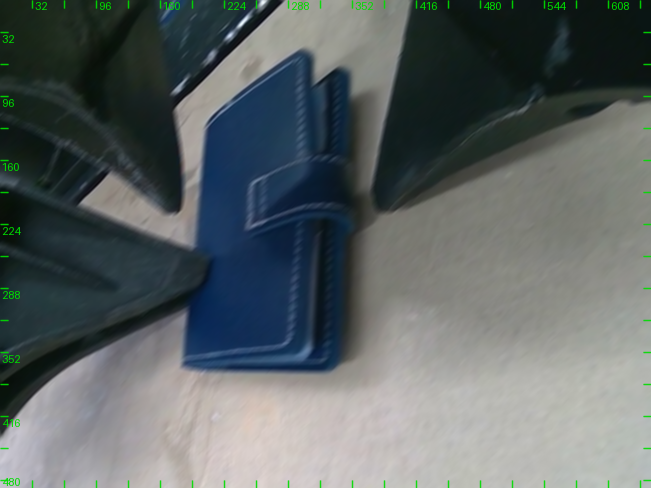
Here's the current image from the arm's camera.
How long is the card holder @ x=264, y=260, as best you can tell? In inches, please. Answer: 4.3 inches.
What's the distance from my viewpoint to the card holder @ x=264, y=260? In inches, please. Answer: 6.3 inches.
